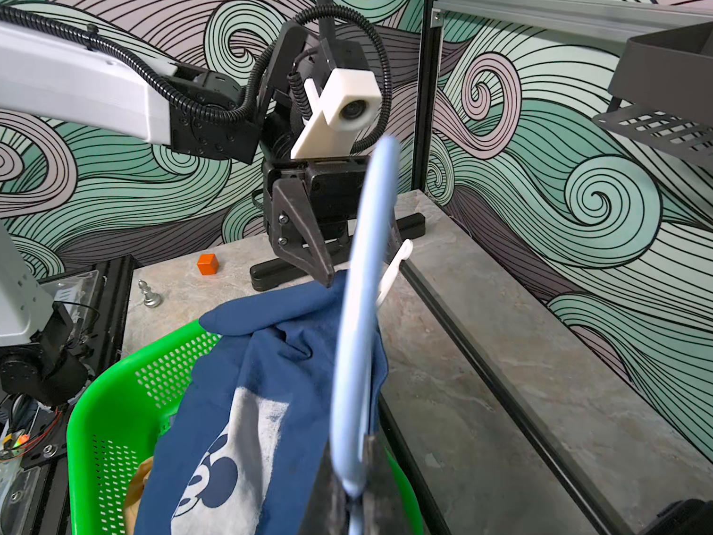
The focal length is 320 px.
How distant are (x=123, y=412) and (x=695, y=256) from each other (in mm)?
727

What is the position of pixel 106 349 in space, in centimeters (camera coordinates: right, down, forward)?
(-42.6, 13.0, 53.1)

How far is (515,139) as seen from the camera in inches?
22.55

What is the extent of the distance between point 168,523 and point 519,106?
0.69 meters

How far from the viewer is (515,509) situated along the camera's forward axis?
1.234ft

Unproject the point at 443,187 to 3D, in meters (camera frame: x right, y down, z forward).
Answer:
(0.217, -0.187, 0.800)

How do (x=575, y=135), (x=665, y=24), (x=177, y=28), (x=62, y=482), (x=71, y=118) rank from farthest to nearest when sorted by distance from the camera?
(x=177, y=28) > (x=575, y=135) > (x=62, y=482) > (x=665, y=24) > (x=71, y=118)

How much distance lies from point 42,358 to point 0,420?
0.15 meters

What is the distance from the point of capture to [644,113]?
0.26m

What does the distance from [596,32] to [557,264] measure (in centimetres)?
31.5

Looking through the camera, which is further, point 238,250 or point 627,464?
point 238,250

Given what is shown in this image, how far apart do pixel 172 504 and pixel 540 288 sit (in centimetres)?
62.3

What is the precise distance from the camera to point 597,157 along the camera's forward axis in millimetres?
456

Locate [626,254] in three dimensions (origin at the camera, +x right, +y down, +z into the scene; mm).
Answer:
(378, -17, 454)

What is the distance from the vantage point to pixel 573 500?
379 millimetres

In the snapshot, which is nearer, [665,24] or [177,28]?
[665,24]

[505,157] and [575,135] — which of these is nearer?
[575,135]

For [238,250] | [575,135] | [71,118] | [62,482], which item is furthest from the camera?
[238,250]

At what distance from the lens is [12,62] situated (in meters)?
0.23

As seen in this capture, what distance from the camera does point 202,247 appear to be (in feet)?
2.46

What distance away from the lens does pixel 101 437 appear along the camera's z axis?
1.187ft

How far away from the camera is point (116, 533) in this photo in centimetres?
30.2

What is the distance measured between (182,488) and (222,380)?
0.318 feet
